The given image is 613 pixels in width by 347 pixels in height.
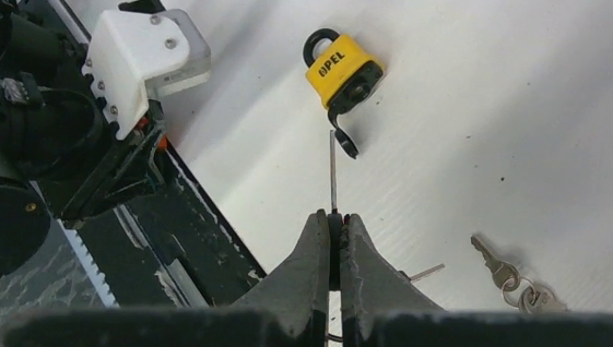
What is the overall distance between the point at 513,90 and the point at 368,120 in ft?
0.330

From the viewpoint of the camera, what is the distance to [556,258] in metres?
0.273

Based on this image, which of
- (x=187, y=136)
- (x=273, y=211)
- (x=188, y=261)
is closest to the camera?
(x=273, y=211)

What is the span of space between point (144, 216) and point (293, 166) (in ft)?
0.471

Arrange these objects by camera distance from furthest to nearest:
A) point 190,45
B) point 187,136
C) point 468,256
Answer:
1. point 187,136
2. point 468,256
3. point 190,45

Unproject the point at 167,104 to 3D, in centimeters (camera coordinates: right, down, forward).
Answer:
(-12.2, -6.1, 42.7)

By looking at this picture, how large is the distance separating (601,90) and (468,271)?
0.140 m

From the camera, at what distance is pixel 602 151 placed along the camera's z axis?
27.2cm

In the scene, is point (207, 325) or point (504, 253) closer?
point (207, 325)

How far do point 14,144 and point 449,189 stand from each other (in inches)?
10.00

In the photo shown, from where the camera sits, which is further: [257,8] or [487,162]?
[257,8]

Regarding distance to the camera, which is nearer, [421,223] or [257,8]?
[421,223]

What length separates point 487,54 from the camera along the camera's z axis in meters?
0.312

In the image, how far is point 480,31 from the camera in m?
0.318

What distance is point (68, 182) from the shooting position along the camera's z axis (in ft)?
0.994

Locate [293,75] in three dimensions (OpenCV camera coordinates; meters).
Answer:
(-0.010, -0.078, 0.376)

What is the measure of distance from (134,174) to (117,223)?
8.7cm

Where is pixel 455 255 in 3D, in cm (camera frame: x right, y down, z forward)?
(9.6, 5.3, 29.9)

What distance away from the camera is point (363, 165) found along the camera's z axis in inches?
13.28

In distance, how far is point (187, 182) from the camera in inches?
15.75

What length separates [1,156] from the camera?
220mm

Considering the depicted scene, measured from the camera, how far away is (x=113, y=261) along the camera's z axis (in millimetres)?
415

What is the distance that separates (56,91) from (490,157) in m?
0.267
